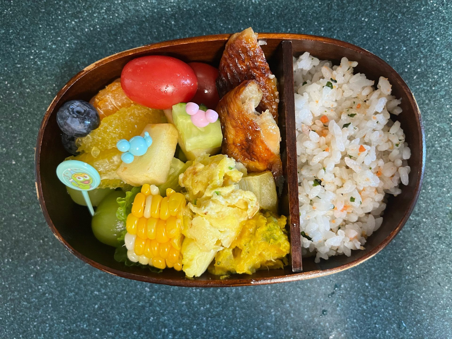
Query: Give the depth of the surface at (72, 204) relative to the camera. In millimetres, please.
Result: 204mm.
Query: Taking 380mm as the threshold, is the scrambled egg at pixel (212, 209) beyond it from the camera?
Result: No.
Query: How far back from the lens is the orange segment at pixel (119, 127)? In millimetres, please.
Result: 190mm.
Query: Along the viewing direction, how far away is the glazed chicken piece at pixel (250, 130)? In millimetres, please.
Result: 183mm.
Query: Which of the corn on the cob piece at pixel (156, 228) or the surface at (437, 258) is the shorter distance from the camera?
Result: The corn on the cob piece at pixel (156, 228).
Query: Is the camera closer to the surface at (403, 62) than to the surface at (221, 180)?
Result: No.
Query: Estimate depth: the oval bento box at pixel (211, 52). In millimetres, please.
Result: 199mm.
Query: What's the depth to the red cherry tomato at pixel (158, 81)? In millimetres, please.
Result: 183mm.
